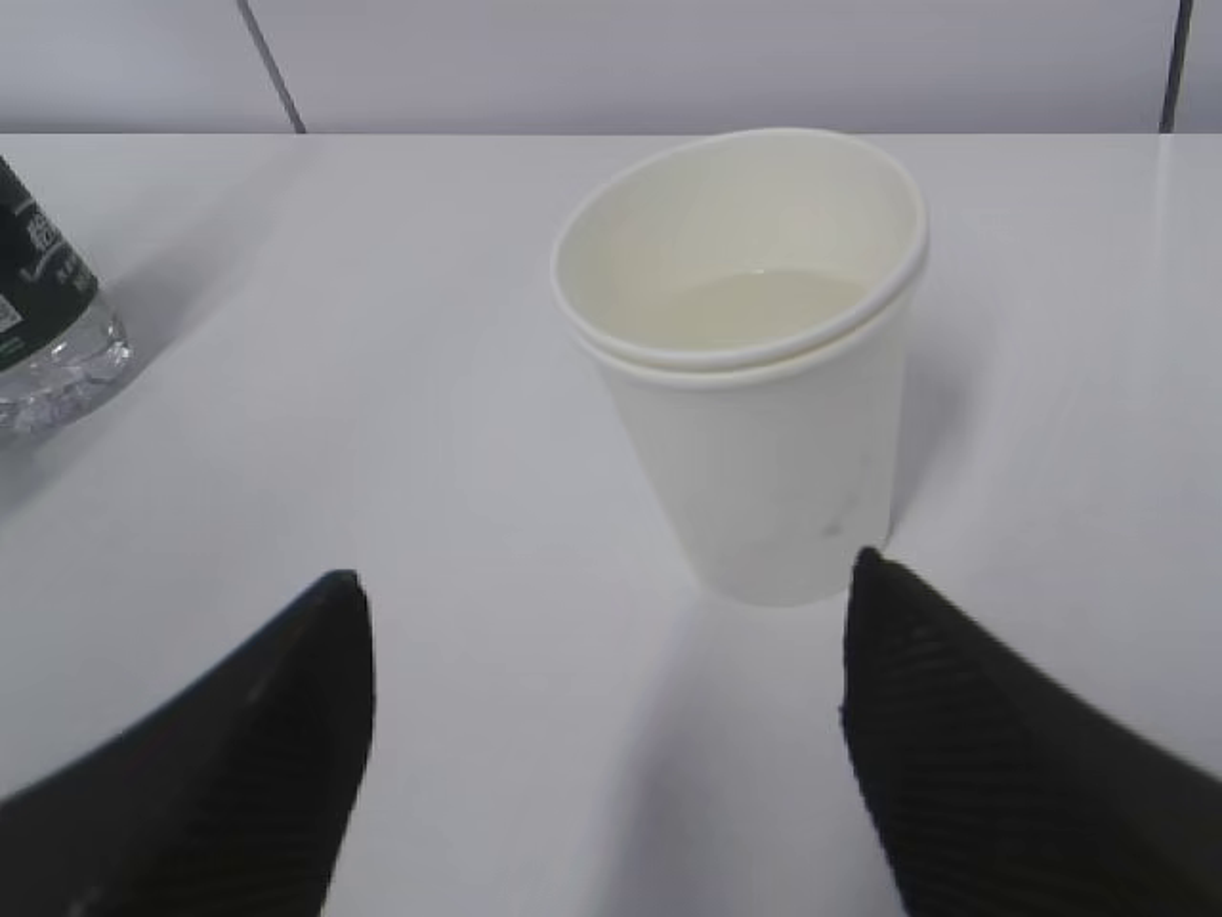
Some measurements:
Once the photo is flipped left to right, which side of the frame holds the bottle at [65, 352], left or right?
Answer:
Right.
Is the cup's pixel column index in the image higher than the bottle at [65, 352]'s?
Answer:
Yes.
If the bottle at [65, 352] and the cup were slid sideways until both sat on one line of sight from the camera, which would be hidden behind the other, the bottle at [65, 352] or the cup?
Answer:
The bottle.
